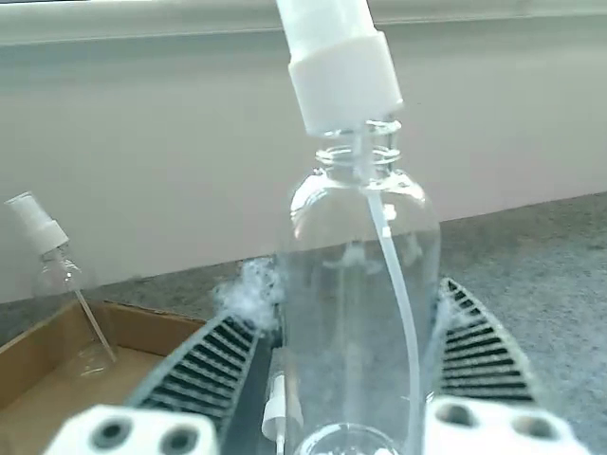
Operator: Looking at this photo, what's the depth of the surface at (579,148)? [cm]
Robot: About 57.4 centimeters from the camera.
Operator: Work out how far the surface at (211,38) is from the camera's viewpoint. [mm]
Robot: It's about 400 millimeters away.
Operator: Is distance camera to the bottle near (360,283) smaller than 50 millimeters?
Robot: No
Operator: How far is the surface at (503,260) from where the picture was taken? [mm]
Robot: Approximately 452 millimeters.
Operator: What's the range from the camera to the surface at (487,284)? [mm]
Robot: It's about 410 millimeters away.
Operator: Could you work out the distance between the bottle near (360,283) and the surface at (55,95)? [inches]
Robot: Close to 15.4 inches.
